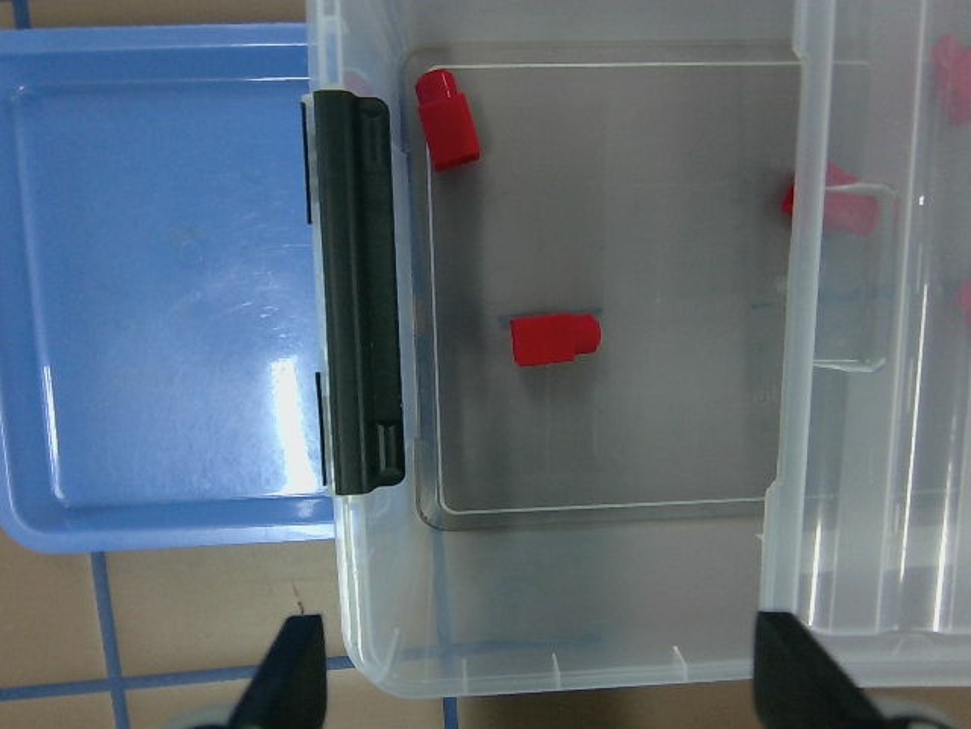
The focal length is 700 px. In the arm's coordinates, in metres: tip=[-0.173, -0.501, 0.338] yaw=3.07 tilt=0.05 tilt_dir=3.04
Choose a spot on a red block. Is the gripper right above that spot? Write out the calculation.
Red block: at (449, 132)
Where the gripper would land: (484, 398)
Error right in the image: about -0.021 m
Error up in the image: about 0.174 m
Image right, in the arm's axes = (cos(yaw), sin(yaw)) = (cos(3.07), sin(3.07)) = (-0.997, 0.072)
Image up, in the arm's axes = (-sin(yaw), cos(yaw)) = (-0.072, -0.997)
Move = error right * image right + error up * image up = -0.021 * (-0.997, 0.072) + 0.174 * (-0.072, -0.997) = (0.008, -0.175) m
Goal = tip + move = (-0.173, -0.501) + (0.008, -0.175) = (-0.165, -0.676) m
Length of the move = sqrt(0.008^2 + (-0.175)^2) = 0.175 m
Lined up (within 0.02 m)? 0.175 >= 0.02, so no
